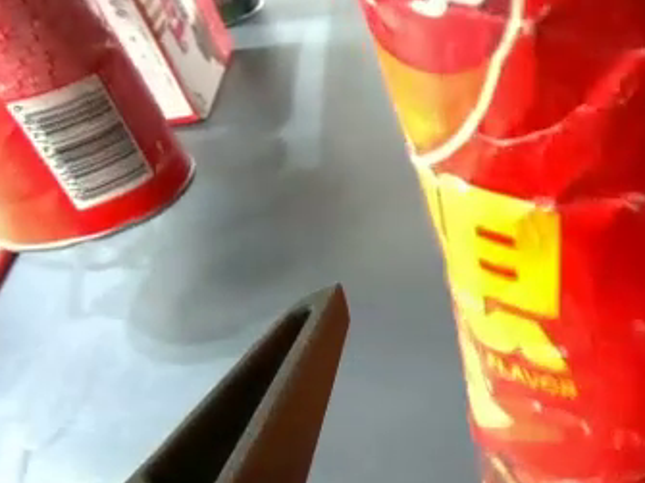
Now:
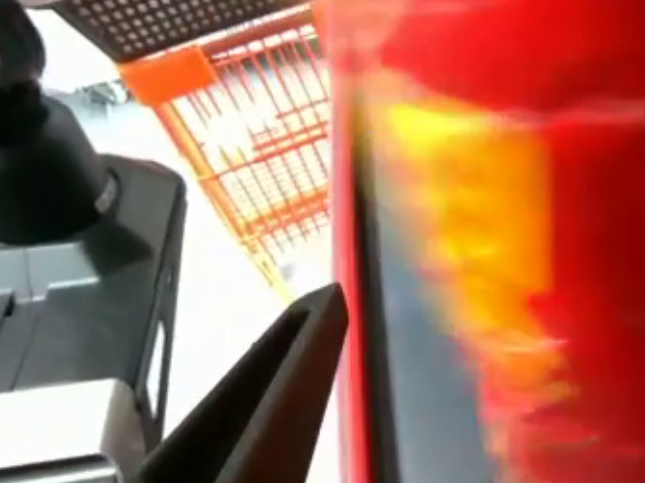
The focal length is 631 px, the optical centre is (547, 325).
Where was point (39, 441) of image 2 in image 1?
out of view
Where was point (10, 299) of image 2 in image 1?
out of view
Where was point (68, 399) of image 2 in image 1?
out of view
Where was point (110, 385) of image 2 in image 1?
out of view
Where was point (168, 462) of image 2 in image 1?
on the gripper
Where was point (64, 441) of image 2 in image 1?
out of view
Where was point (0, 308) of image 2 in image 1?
out of view
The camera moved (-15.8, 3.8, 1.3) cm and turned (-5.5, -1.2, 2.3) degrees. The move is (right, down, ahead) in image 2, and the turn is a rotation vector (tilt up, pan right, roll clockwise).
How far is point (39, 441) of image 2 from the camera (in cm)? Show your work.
Match in image 1: out of view, so can't triangulate
Depth ≈ 32.4 cm
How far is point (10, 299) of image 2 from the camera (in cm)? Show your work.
Match in image 1: out of view, so can't triangulate
Depth ≈ 38.4 cm
